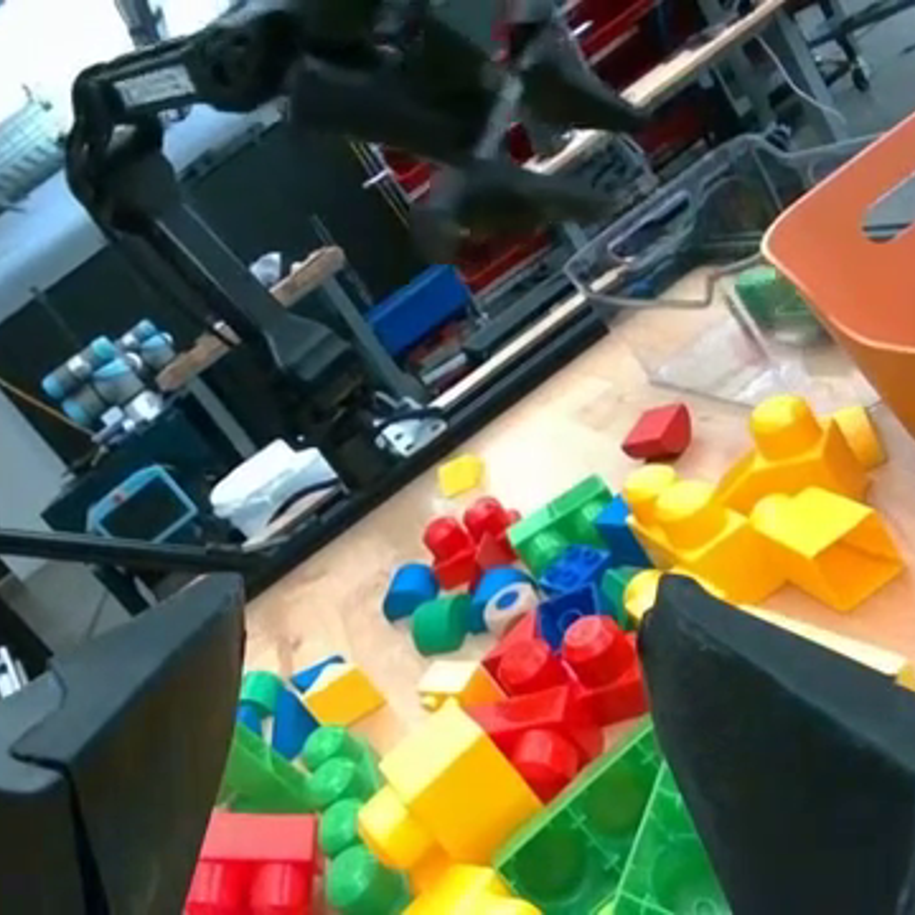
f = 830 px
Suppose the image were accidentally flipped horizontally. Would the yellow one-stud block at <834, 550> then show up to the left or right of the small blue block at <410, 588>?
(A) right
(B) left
B
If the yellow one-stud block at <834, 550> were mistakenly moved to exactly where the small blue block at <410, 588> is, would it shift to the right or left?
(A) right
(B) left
B
